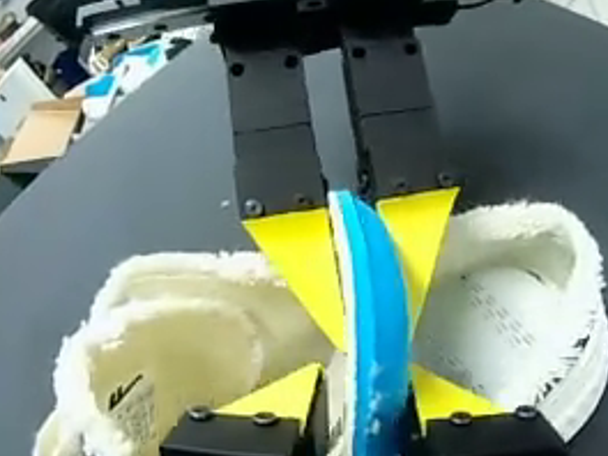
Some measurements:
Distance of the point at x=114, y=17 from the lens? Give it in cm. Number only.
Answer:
12.6
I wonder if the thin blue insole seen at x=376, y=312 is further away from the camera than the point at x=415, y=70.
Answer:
No.
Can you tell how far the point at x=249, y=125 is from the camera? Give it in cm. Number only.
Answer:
12.4
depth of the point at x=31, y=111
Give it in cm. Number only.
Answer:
137.2
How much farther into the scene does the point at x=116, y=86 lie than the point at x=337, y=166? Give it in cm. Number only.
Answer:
92.0
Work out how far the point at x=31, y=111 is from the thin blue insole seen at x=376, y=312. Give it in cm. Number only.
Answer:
161.0
